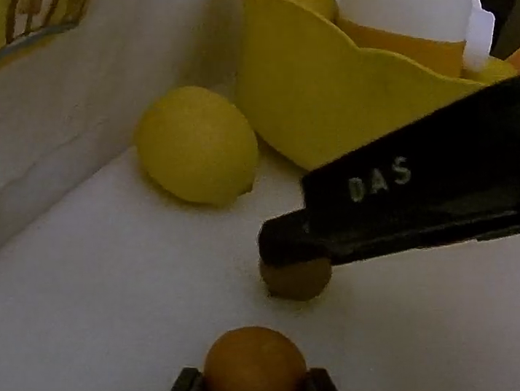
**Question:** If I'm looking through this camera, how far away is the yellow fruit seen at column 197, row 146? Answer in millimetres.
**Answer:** Estimated at 243 millimetres.

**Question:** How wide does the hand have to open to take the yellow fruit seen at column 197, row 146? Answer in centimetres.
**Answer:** It measures about 6.1 centimetres.

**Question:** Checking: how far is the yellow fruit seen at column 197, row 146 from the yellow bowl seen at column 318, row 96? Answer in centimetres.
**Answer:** My estimate is 7.2 centimetres.

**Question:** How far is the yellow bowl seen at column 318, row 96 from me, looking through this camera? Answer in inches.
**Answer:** It's roughly 10.6 inches from the lens.

